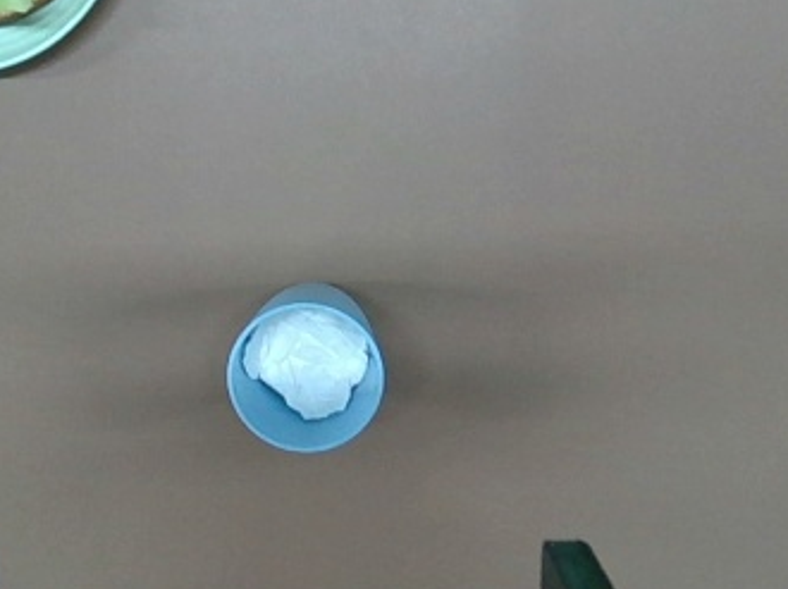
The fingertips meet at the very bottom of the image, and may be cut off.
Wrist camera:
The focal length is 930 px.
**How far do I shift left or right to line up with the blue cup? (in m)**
0.027 m left.

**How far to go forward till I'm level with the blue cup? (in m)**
0.332 m.

